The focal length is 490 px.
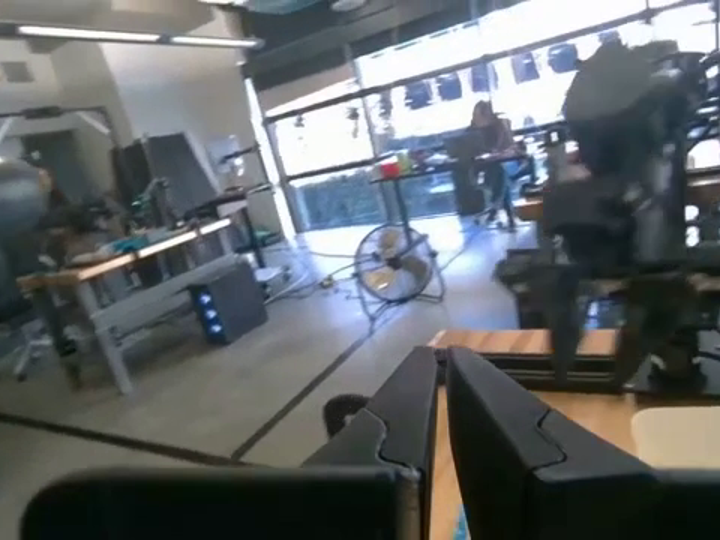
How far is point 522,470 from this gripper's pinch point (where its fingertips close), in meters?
0.05

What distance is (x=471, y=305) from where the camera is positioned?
10.768ft

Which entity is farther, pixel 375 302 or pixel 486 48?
pixel 486 48

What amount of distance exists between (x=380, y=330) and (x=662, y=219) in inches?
117.55

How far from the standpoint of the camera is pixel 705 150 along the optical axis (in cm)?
181.1

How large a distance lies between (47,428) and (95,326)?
65.6cm

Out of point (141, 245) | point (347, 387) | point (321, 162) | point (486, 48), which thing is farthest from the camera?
point (321, 162)

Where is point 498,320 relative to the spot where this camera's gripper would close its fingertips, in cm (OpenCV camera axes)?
(83.9, 29.0, 282.6)

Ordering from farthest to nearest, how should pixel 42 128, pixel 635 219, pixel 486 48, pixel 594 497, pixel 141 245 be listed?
pixel 486 48 > pixel 42 128 > pixel 141 245 > pixel 635 219 > pixel 594 497

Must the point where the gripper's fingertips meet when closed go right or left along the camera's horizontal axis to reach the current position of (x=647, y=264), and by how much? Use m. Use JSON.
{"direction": "right", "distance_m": 0.178}

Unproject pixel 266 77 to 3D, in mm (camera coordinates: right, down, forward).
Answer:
(-1012, -2109, 5426)

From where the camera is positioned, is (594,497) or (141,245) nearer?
(594,497)

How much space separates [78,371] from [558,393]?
400.0cm

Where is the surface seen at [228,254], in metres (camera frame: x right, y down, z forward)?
(-1.064, -0.129, 4.091)

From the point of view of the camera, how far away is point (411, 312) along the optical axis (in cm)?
345.3

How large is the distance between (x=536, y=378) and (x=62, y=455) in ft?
9.49

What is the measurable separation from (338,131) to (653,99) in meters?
5.12

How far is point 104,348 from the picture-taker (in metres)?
3.28

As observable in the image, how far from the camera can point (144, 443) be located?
2.64 m

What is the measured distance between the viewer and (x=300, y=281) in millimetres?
4640

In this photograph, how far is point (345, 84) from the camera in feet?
16.55

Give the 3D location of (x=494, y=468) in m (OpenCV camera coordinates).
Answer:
(0.019, 0.029, 0.068)

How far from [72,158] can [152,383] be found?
199.5 centimetres

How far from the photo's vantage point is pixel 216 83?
5185mm

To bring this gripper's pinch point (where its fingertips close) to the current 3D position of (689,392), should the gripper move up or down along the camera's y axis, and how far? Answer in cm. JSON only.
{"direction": "down", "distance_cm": 12.5}

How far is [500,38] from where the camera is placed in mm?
4242

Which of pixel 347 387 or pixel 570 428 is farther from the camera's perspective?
pixel 347 387
